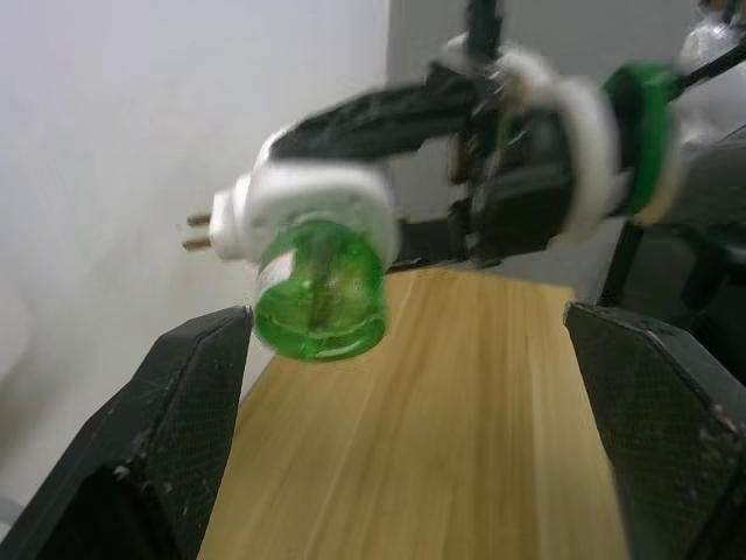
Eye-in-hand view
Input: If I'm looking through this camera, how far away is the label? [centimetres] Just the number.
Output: 12.1
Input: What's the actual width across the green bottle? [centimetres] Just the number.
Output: 3.4
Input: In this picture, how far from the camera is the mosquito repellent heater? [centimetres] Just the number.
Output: 13.2
